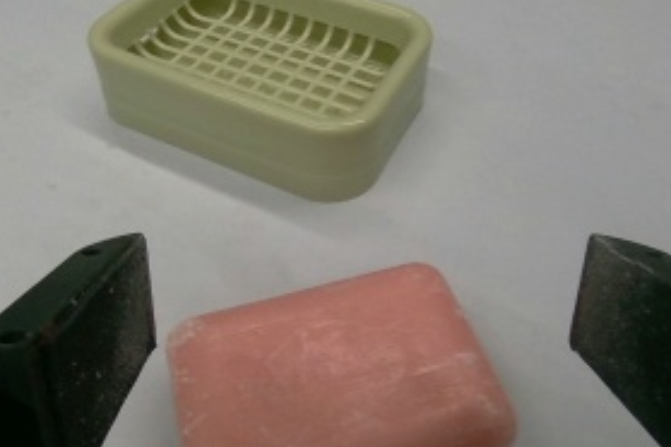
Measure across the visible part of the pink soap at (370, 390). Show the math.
Actual span ~ 7.6 cm
Edges: (182, 438), (489, 360)
Span in the image = sqrt((489 - 182)**2 + (438 - 360)**2) = 317 px
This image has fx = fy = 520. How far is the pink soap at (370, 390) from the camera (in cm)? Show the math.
Depth = focal length * actual span / span in the image = 520 * 7.6 / 317 = 12.5 cm
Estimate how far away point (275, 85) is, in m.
0.205
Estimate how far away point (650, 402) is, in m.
0.079
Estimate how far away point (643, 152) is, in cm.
21.0
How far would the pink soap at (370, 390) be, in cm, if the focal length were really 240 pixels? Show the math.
Depth = focal length * actual span / span in the image = 240 * 7.6 / 317 = 5.8 cm
